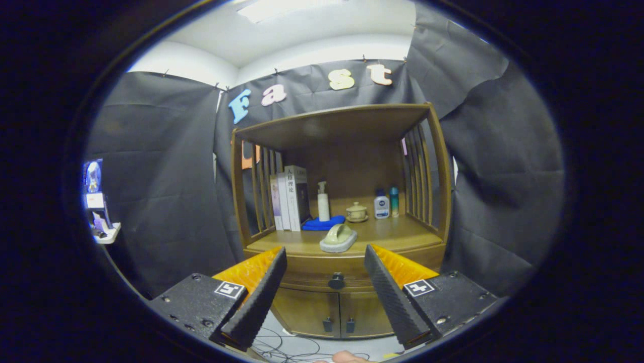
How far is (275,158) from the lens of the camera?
0.685 m

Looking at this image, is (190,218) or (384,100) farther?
(384,100)

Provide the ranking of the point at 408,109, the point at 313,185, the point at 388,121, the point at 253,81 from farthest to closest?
the point at 253,81 > the point at 313,185 > the point at 388,121 > the point at 408,109

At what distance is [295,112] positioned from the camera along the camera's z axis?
1241mm

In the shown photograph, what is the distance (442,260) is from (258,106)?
170.8 centimetres

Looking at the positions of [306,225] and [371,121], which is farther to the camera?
[306,225]

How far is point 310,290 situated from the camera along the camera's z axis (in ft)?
1.242

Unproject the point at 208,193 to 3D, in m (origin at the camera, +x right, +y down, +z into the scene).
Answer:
(-0.891, 0.102, 1.035)

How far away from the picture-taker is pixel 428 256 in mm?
329

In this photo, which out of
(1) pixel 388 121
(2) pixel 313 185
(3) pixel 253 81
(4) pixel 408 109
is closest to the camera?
(4) pixel 408 109

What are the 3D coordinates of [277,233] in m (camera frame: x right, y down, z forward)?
(-0.174, 0.231, 0.589)

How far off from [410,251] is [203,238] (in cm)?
127.2

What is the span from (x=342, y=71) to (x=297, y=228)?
4.982 feet

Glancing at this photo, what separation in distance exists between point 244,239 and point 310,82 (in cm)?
148.2

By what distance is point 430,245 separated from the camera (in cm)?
33.5

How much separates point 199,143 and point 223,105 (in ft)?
1.896

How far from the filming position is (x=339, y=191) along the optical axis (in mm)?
747

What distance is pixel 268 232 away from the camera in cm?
58.2

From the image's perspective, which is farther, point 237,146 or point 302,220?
point 302,220

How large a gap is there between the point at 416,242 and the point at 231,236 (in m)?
1.324

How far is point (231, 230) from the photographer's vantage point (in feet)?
3.743

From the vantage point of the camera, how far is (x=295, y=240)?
0.512 metres

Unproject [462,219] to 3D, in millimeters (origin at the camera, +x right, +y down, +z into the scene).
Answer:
(861, 261, 680)
